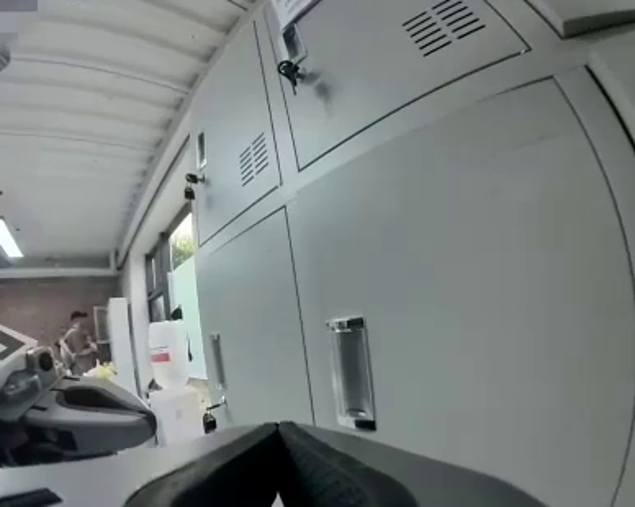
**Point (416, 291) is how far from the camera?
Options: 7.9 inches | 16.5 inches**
7.9 inches

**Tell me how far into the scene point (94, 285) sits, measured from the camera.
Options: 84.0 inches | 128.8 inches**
128.8 inches

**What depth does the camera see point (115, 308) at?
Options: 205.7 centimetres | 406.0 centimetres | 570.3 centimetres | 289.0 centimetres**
289.0 centimetres

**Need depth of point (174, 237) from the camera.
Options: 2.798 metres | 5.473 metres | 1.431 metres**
2.798 metres

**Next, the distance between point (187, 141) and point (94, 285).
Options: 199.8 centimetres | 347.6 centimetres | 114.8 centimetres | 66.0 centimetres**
347.6 centimetres

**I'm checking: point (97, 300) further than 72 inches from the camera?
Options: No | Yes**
Yes

